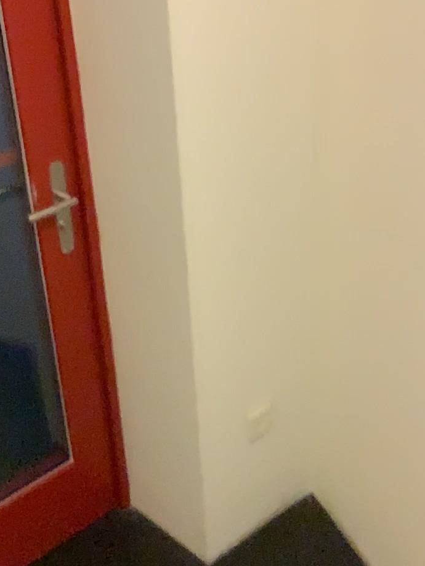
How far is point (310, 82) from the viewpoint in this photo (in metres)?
2.13

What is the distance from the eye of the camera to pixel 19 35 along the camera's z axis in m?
2.03

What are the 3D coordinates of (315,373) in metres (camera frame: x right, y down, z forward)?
(0.26, 0.23, 2.55)

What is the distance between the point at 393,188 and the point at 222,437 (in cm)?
79

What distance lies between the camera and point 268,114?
2.08m

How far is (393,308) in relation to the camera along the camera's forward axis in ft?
6.78

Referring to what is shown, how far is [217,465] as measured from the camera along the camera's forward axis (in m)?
2.43

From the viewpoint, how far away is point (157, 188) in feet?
6.66

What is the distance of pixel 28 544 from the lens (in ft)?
8.41

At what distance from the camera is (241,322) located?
2.29 metres

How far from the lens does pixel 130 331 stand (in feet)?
7.84

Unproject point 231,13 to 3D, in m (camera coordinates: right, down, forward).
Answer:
(0.04, -0.52, 1.92)

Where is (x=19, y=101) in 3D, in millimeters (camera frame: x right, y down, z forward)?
(-407, -384, 2068)
